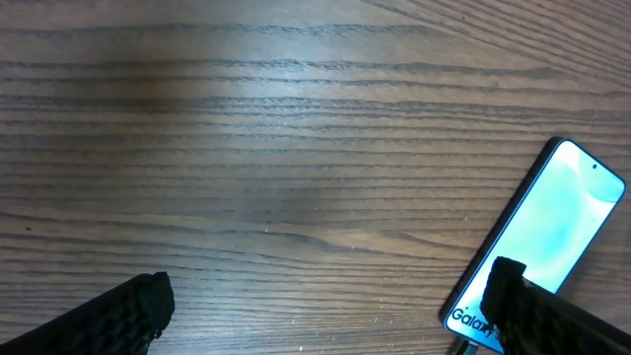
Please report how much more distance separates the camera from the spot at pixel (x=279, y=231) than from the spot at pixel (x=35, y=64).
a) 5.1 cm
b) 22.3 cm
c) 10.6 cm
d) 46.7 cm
a)
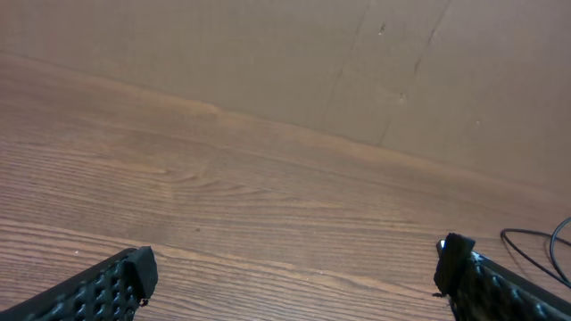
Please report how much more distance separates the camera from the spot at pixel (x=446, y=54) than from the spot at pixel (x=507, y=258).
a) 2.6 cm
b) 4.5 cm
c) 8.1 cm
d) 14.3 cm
d)
